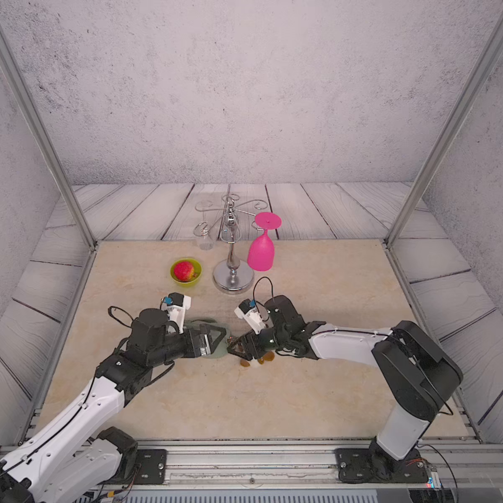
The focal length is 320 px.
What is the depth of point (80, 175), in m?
1.05
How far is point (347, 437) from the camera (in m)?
0.82
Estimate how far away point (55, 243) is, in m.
1.03
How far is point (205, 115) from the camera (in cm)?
90.7
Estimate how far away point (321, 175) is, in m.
1.05
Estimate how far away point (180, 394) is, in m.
0.86
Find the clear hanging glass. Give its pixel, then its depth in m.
(205, 239), 1.063 m
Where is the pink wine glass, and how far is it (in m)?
(261, 253), 0.951 m
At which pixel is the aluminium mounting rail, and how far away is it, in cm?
(266, 471), 74.8 cm
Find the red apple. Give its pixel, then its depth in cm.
(183, 270), 106.8 cm
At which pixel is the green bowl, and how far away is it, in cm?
(197, 268), 109.9 cm
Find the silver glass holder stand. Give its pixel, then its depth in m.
(233, 276), 1.113 m
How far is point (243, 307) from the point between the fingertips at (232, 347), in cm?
12.9
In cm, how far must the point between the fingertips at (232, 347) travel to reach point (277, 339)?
15.4
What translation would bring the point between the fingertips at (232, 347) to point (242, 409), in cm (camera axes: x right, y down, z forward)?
2.4, 15.2, -4.7
